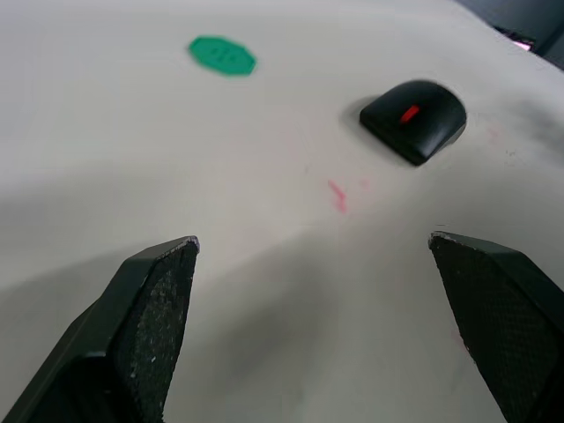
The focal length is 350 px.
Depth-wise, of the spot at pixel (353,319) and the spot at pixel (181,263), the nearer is the spot at pixel (181,263).
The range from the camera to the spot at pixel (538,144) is 0.361 m.
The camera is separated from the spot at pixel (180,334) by 0.085 m.
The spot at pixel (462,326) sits 0.087 m from the camera.
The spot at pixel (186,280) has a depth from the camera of 0.092 m.
